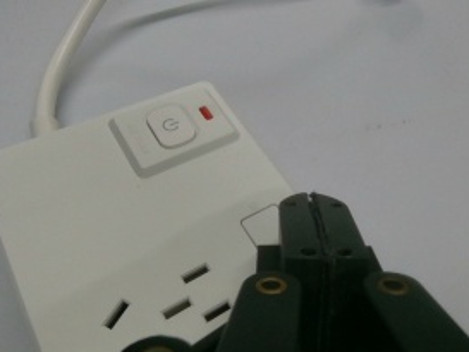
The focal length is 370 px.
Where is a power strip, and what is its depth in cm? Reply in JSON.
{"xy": [133, 198], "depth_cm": 11.7}
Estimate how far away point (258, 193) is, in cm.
12.4
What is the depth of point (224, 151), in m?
0.131
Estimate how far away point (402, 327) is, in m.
0.061
